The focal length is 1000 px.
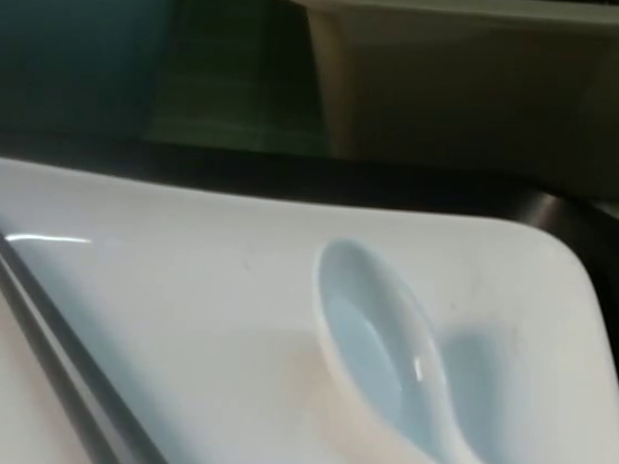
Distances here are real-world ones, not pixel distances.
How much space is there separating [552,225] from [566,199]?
1.2 centimetres

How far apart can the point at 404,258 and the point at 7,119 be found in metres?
0.173

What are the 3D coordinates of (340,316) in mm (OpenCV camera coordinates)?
(10, 27, 322)

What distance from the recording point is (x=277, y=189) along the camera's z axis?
38.5cm

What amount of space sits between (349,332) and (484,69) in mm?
106

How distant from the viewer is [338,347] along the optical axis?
12.09 inches

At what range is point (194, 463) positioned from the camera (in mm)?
278

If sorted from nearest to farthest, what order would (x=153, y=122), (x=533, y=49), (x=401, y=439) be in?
(x=401, y=439) → (x=533, y=49) → (x=153, y=122)

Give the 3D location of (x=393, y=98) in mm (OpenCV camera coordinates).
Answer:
(30, -48, 364)

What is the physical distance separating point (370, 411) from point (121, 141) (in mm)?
162

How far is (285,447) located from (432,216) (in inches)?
4.54

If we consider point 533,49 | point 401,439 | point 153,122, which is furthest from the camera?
point 153,122

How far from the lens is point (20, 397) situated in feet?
0.962

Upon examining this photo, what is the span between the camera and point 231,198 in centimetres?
36.2

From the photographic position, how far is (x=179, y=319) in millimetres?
325

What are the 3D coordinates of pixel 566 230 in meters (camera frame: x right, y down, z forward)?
(0.096, -0.001, 0.370)

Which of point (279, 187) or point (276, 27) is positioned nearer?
point (279, 187)

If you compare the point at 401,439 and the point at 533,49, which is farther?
the point at 533,49

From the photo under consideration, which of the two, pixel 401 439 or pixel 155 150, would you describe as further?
pixel 155 150

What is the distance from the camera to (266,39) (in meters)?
0.507

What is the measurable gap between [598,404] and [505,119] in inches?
4.74

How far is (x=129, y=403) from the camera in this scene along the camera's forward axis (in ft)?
0.966

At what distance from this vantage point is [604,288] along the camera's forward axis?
13.46 inches
